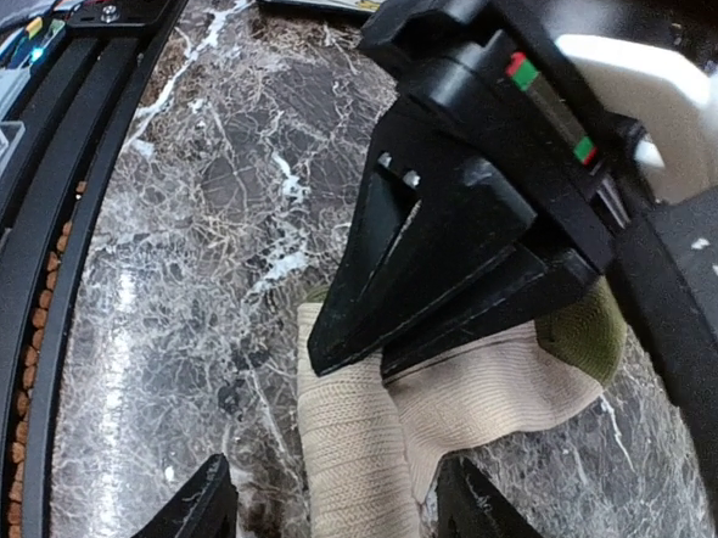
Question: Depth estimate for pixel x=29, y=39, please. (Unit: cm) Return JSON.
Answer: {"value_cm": 19.8}

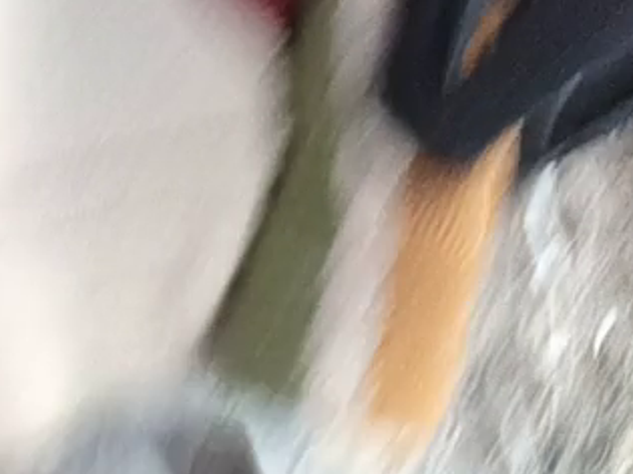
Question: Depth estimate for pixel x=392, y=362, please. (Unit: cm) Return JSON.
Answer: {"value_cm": 9.0}

